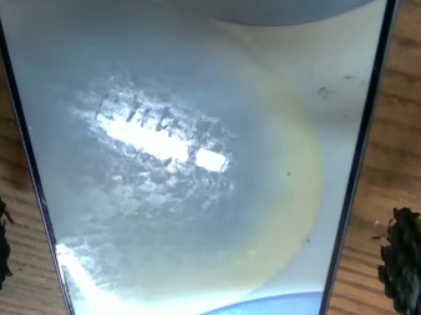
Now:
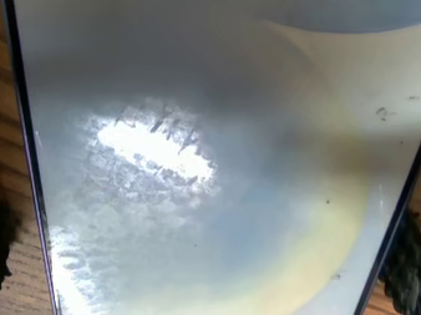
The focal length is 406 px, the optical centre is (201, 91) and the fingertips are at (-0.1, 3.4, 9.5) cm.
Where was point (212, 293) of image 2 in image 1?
[199, 262]
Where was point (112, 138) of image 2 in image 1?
[94, 129]
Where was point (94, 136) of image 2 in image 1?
[78, 128]
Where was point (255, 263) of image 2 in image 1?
[234, 232]
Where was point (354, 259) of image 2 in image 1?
[320, 224]
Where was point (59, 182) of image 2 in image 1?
[52, 171]
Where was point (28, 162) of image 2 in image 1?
[25, 156]
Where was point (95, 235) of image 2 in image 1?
[89, 216]
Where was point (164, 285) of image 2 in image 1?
[156, 257]
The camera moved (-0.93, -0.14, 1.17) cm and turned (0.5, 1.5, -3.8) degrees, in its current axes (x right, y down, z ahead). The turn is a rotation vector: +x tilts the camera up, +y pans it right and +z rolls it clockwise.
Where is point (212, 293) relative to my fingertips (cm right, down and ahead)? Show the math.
Match in image 1: (199, 262)
Lens distortion: small
Corrected for the turn = (199, 262) rotated by (-0.5, -1.5, 3.8) degrees = (177, 265)
Parallax in x = 177 - 212 = -35 px
Pixels from centre = 177 - 201 = -24 px
Depth = (focal length · move right - pixels from centre · move ahead) / parallax = (406 · (-0.93) - (-24) · 1.17) / (-35) = (-377.58 - (-28.08)) / (-35) = -349.5 / (-35) = 10.0 cm
Right of the camera = (x - centre x) · depth / focal length = (212 - 201) · 10.0 / 406 = 0.3 cm
Down from the camera = (y - centre y) · depth / focal length = (293 - 91) · 10.0 / 406 = 5.0 cm
Offset = (right, down, depth) - fingertips = (0.3, 5.0, 10.0) - (-0.1, 3.4, 9.5) = (0.4, 1.6, 0.5) cm
Between the fingers? maybe
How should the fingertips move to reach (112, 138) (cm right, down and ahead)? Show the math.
Match in image 1: (94, 129)
Lens distortion: small
Corrected for the turn = (94, 129) rotated by (-0.5, -1.5, 3.8) degrees = (80, 125)
Parallax in x = 80 - 112 = -32 px
Pixels from centre = 80 - 201 = -121 px
Depth = (focal length · move right - pixels from centre · move ahead) / parallax = (406 · (-0.93) - (-121) · 1.17) / (-32) = (-377.58 - (-141.57)) / (-32) = -236.01 / (-32) = 7.4 cm
Right of the camera = (x - centre x) · depth / focal length = (112 - 201) · 7.4 / 406 = -1.6 cm
Down from the camera = (y - centre y) · depth / focal length = (138 - 91) · 7.4 / 406 = 0.9 cm
Offset = (right, down, depth) - fingertips = (-1.6, 0.9, 7.4) - (-0.1, 3.4, 9.5) = (-1.5, -2.5, -2.1) cm
Between the fingers? no
